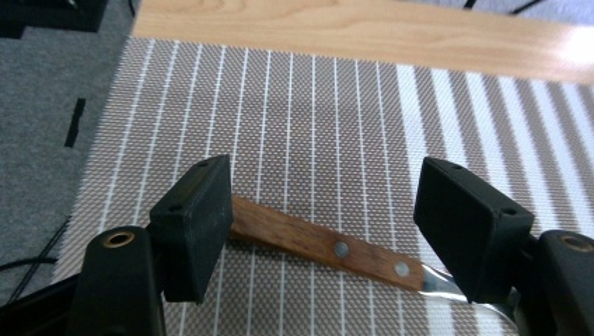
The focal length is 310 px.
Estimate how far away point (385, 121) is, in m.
0.17
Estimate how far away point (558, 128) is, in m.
0.18
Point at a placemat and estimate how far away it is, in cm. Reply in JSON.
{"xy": [327, 125], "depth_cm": 16.1}
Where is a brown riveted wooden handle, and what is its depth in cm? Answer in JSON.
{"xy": [262, 227], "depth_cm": 11.7}
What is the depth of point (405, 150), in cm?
16.1
